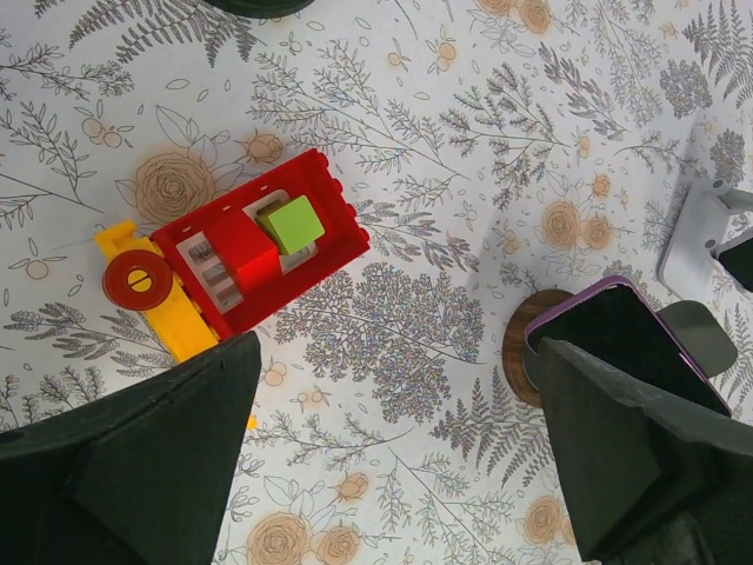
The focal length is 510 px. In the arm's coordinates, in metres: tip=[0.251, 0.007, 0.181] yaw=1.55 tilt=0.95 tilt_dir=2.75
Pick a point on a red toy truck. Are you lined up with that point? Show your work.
Red toy truck: at (257, 247)
Where the gripper would land, going straight down: (271, 314)
Error right in the image ≈ -0.014 m
Error up in the image ≈ 0.038 m
Image right, in the arm's axes = (cos(yaw), sin(yaw)) = (cos(1.55), sin(1.55)) = (0.021, 1.000)
Image up, in the arm's axes = (-sin(yaw), cos(yaw)) = (-1.000, 0.021)
Move = error right × image right + error up × image up = -0.014 × (0.021, 1.000) + 0.038 × (-1.000, 0.021) = (-0.038, -0.013) m
Goal = tip + move = (0.251, 0.007) + (-0.038, -0.013) = (0.213, -0.006) m
Distance to move = √((-0.038)² + (-0.013)²) = 0.040 m
Lined up (within 0.02 m)? 0.040 ≥ 0.02, so no
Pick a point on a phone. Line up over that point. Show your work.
Phone: at (621, 336)
Where the gripper would land, going straight down: (271, 314)
Error right in the image ≈ 0.184 m
Error up in the image ≈ -0.012 m
Image right, in the arm's axes = (cos(yaw), sin(yaw)) = (cos(1.55), sin(1.55)) = (0.021, 1.000)
Image up, in the arm's axes = (-sin(yaw), cos(yaw)) = (-1.000, 0.021)
Move = error right × image right + error up × image up = 0.184 × (0.021, 1.000) + (-0.012) × (-1.000, 0.021) = (0.016, 0.184) m
Goal = tip + move = (0.251, 0.007) + (0.016, 0.184) = (0.267, 0.191) m
Distance to move = √(0.016² + 0.184²) = 0.185 m
Lined up before moving (within 0.02 m)? 0.185 ≥ 0.02, so no
